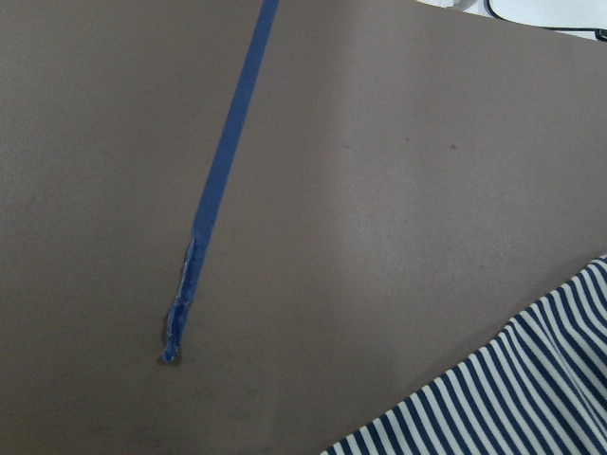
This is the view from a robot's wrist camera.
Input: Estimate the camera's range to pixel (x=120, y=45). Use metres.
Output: 0.257
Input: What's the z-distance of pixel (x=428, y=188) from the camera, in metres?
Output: 0.235
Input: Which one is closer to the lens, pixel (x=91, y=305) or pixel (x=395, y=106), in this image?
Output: pixel (x=91, y=305)
